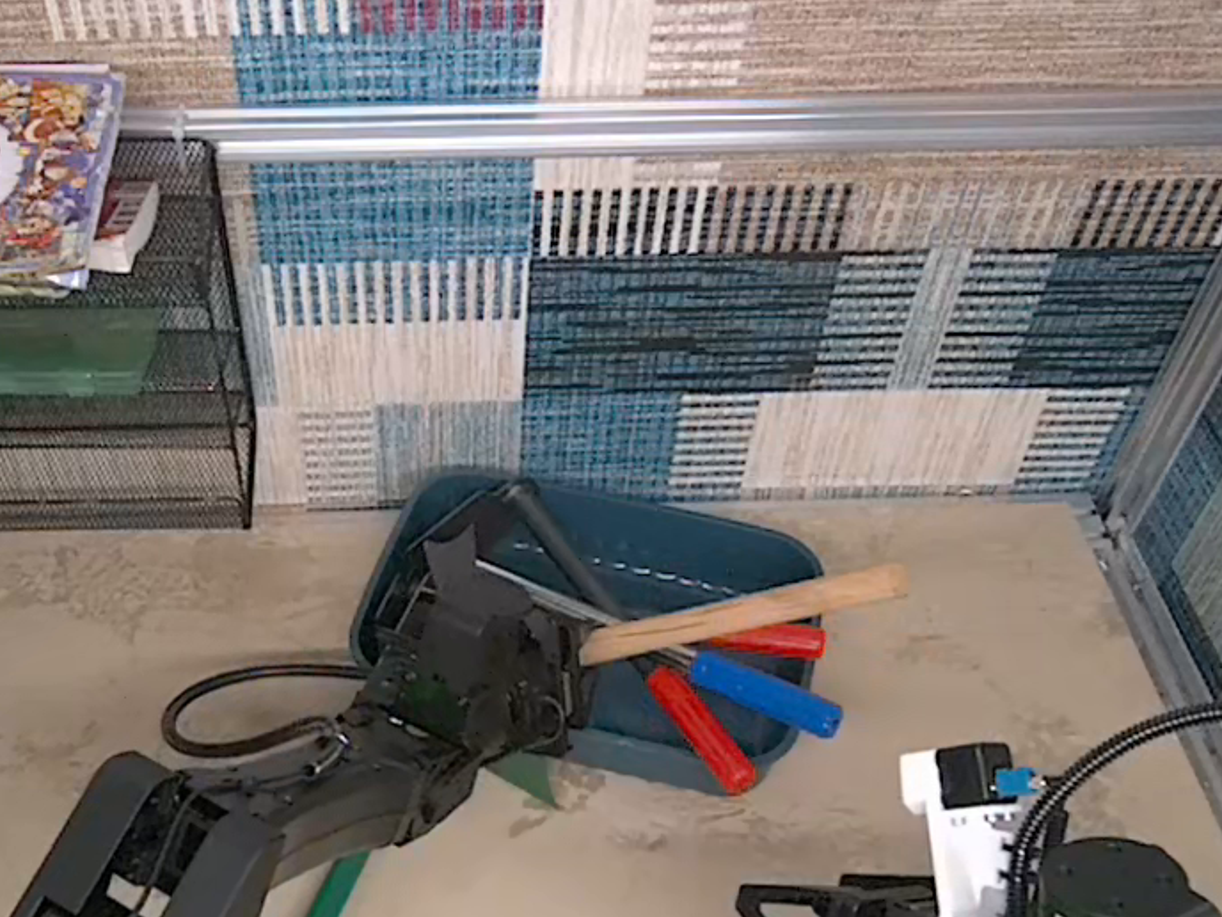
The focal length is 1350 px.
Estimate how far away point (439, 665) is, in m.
0.816
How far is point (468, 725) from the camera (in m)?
0.815
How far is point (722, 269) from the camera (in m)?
1.090
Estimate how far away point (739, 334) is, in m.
1.141
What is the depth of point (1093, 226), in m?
1.061
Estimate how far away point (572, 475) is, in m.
1.253
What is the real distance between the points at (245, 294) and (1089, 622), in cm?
76.6
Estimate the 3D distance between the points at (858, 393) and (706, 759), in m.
0.425
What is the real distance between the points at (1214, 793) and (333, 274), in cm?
81.2
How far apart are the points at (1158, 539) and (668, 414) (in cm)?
46.5
